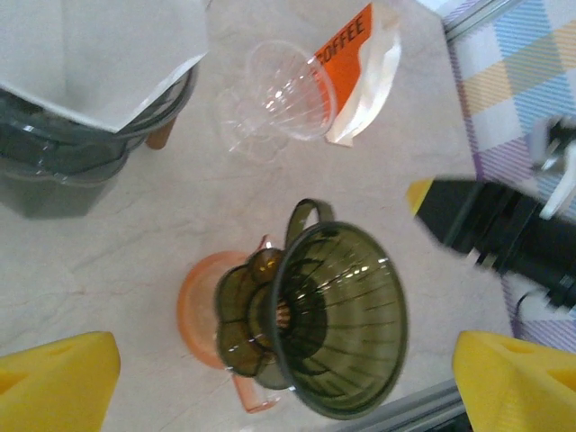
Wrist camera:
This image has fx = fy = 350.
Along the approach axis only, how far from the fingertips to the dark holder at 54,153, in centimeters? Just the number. 12
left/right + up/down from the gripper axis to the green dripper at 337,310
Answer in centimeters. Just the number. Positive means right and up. [4, -9]
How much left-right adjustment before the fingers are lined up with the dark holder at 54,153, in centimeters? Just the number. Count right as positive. -13
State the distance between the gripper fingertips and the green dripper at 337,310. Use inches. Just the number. 6
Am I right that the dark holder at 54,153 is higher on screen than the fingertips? yes
